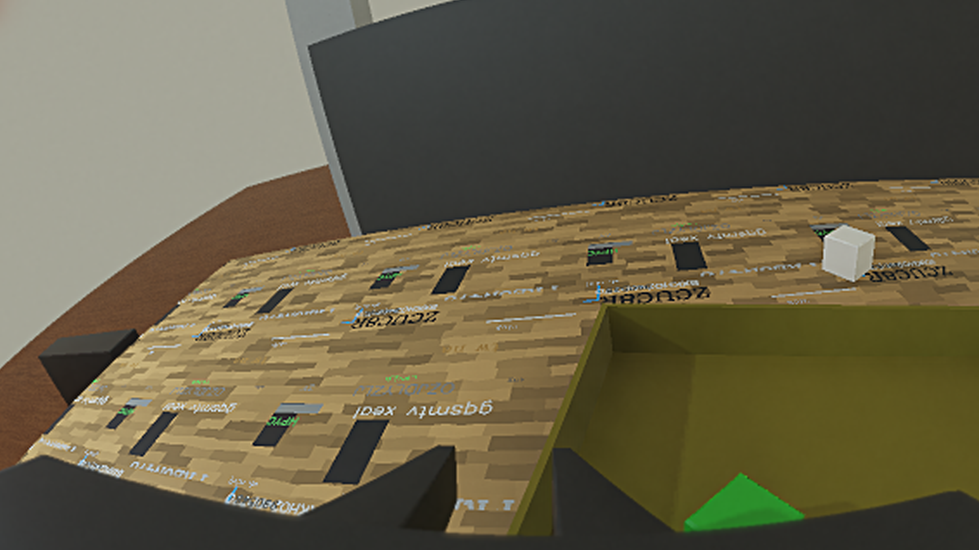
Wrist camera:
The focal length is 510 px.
Ignoring left-right and up-down, how far ahead of the fingers along the approach axis is the block at 848,253? In mm, please. Format: JSON
Answer: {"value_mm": 142}
What's the distance from the claw tips to the spot at pixel 381,471? In mm, please. Format: JSON
Answer: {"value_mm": 107}
In this picture, the block at 848,253 is left of the gripper or right? Format: JSON
Answer: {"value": "right"}
What is the depth gap between the gripper fingertips and the spot at pixel 296,263, along the approach direction only? In mm, please. Format: JSON
Answer: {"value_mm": 349}
I need to know whether the spot at pixel 125,377 is less than 900 millimetres from the hand's fingertips. Format: JSON
Answer: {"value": true}
left/right + up/down from the gripper axis to the spot at pixel 296,263
In mm, please. Format: JSON Use signs: + is right and down.
Answer: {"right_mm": -240, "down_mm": -66}
In the wrist camera's image, what's the vertical gap between the block at 848,253 and the gripper's pointing direction? In mm, please. Format: JSON Use signs: + is down.
Answer: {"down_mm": -67}
